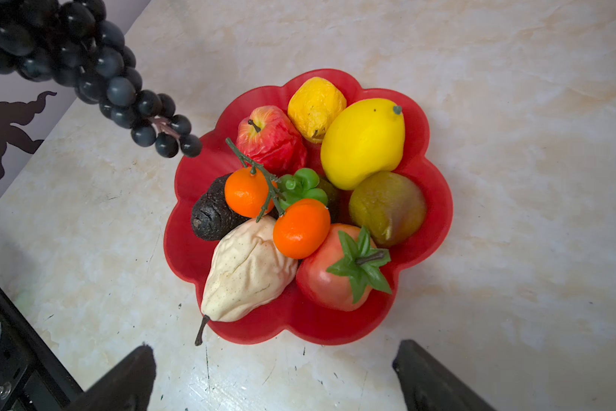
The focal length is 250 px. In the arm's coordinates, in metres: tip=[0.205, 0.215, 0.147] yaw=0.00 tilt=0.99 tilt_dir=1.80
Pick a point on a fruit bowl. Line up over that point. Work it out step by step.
Fruit bowl: at (326, 327)
Spot straight below the gripper: (331, 359)
Error right in the picture ~ 0.005 m
Error up in the picture ~ 0.019 m
Picture right, in the arm's axes = (cos(yaw), sin(yaw)) = (cos(0.00), sin(0.00)) = (1.000, 0.000)
Picture up, in the arm's axes = (-sin(yaw), cos(yaw)) = (0.000, 1.000)
Move = error right * picture right + error up * picture up = 0.005 * (1.000, 0.000) + 0.019 * (0.000, 1.000) = (0.005, 0.019) m
Goal = tip + move = (0.205, 0.215) + (0.005, 0.019) = (0.210, 0.234) m
Length of the move = sqrt(0.005**2 + 0.019**2) = 0.01965 m
Lined up before moving (within 0.02 m)? 0.01965 < 0.02, so yes
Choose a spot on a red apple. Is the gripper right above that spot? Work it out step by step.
Red apple: at (268, 136)
Spot straight below the gripper: (331, 359)
Error right in the picture ~ -0.029 m
Error up in the picture ~ 0.169 m
Picture right, in the arm's axes = (cos(yaw), sin(yaw)) = (cos(0.00), sin(0.00)) = (1.000, 0.000)
Picture up, in the arm's axes = (-sin(yaw), cos(yaw)) = (0.000, 1.000)
Move = error right * picture right + error up * picture up = -0.029 * (1.000, 0.000) + 0.169 * (0.000, 1.000) = (-0.029, 0.169) m
Goal = tip + move = (0.205, 0.215) + (-0.029, 0.169) = (0.176, 0.384) m
Length of the move = sqrt((-0.029)**2 + 0.169**2) = 0.171 m
Lined up (within 0.02 m)? 0.171 >= 0.02, so no
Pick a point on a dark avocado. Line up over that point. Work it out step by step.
Dark avocado: at (214, 219)
Spot straight below the gripper: (331, 359)
Error right in the picture ~ -0.081 m
Error up in the picture ~ 0.100 m
Picture right, in the arm's axes = (cos(yaw), sin(yaw)) = (cos(0.00), sin(0.00)) = (1.000, 0.000)
Picture up, in the arm's axes = (-sin(yaw), cos(yaw)) = (0.000, 1.000)
Move = error right * picture right + error up * picture up = -0.081 * (1.000, 0.000) + 0.100 * (0.000, 1.000) = (-0.081, 0.100) m
Goal = tip + move = (0.205, 0.215) + (-0.081, 0.100) = (0.124, 0.315) m
Length of the move = sqrt((-0.081)**2 + 0.100**2) = 0.129 m
Lined up before moving (within 0.02 m)? 0.129 >= 0.02, so no
